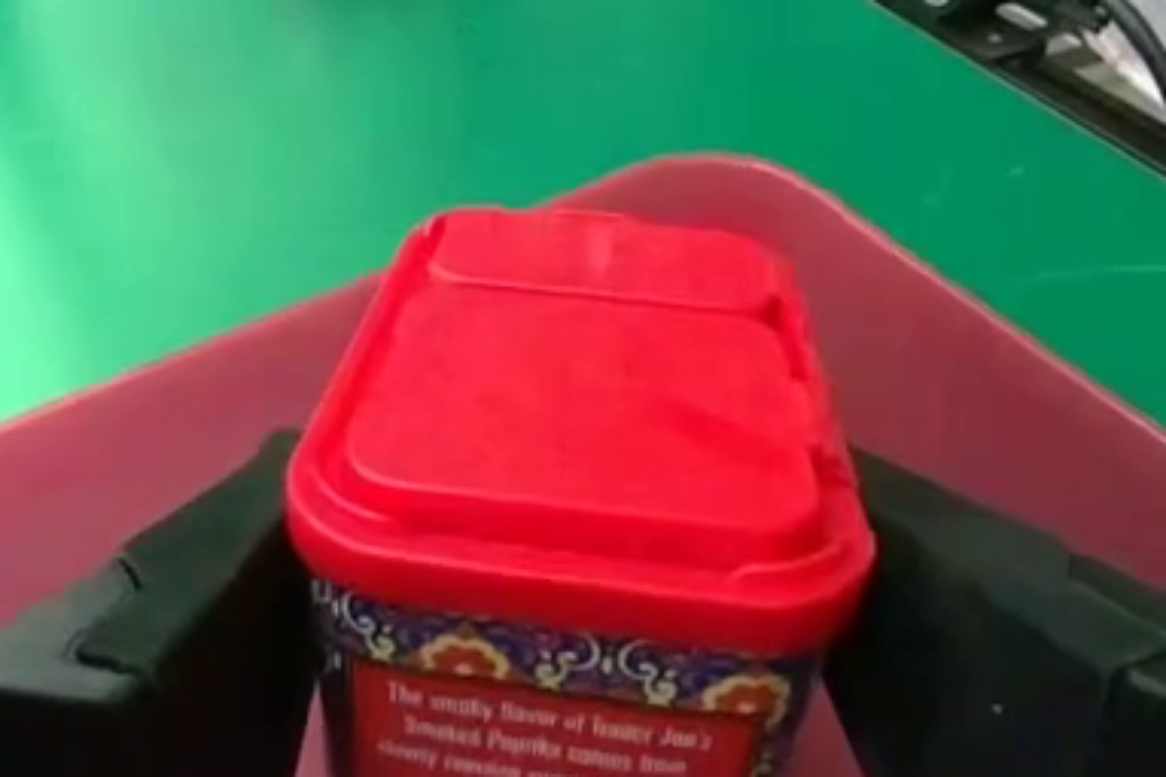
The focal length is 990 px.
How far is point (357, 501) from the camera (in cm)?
7.3
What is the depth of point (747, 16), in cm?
35.4
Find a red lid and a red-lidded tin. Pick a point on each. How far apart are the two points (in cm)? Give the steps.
Red lid: pixel (570, 467), depth: about 7.3 cm
Red-lidded tin: pixel (586, 540), depth: about 7.1 cm
Gap in the image plane: about 0.5 cm
Depth gap = 7.3 - 7.1 = 0.2 cm
Distance = sqrt(gap in the image plane^2 + depth gap^2) = sqrt(0.5^2 + 0.2^2) = 0.5 cm
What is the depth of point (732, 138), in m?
0.297
